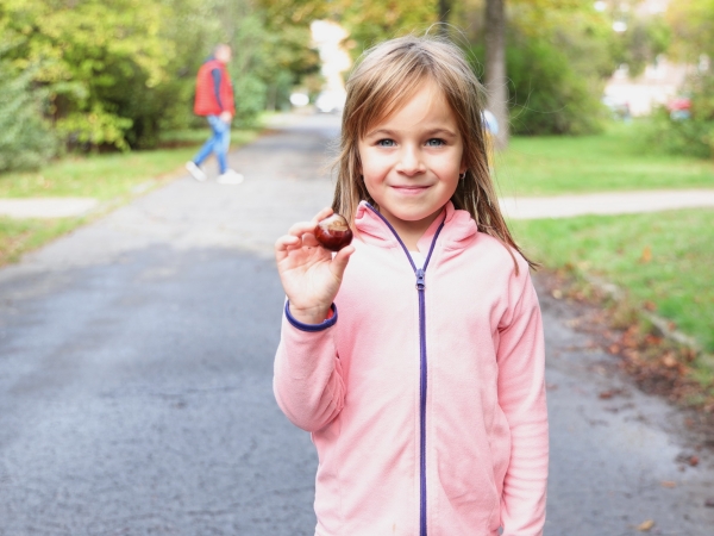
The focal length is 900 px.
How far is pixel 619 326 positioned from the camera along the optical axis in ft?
21.0

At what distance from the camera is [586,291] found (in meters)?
7.37

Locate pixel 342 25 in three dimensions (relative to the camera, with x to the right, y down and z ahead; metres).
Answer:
(-0.46, -7.55, 27.98)

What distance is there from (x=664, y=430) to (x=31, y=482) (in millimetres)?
3035

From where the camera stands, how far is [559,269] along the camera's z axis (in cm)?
819

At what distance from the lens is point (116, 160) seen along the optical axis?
17.9m

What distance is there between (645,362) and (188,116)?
2128cm

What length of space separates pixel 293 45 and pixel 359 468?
5301 cm

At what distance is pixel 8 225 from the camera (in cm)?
981

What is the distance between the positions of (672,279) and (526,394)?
5490 millimetres

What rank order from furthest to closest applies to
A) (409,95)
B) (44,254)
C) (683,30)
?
(683,30), (44,254), (409,95)

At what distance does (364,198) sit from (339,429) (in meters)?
0.56

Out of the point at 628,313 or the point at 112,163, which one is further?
the point at 112,163

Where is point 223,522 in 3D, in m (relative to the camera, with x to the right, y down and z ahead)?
(-0.53, 1.01, 3.57)

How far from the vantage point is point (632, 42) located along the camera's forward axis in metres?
59.7

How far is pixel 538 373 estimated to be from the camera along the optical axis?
76.9 inches

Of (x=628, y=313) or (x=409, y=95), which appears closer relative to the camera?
(x=409, y=95)

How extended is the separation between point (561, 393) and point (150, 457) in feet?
7.62

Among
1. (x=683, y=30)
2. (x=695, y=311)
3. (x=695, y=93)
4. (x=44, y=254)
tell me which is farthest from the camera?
(x=683, y=30)

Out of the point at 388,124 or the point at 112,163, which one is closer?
the point at 388,124

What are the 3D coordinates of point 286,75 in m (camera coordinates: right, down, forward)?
(-4.61, -12.53, 58.60)

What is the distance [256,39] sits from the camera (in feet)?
115

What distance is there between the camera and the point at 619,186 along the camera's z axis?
526 inches
